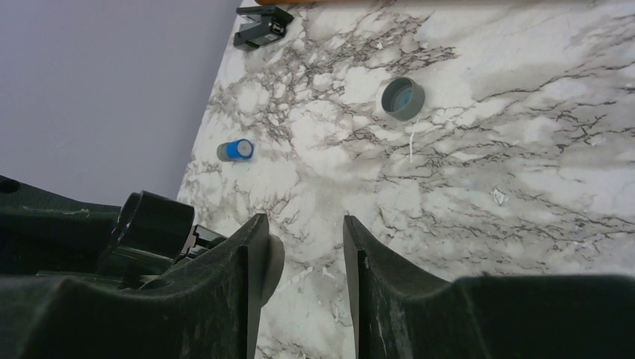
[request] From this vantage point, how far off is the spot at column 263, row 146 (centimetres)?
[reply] Its depth is about 44 cm.
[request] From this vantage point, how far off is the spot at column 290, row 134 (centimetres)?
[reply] Its depth is about 40 cm.
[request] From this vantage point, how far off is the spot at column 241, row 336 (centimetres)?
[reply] Its depth is about 9 cm.
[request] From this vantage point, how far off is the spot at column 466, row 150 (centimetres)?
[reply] Its depth is about 22 cm.
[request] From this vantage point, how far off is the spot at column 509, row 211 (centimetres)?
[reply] Its depth is about 19 cm.
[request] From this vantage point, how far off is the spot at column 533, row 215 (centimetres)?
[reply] Its depth is about 18 cm.
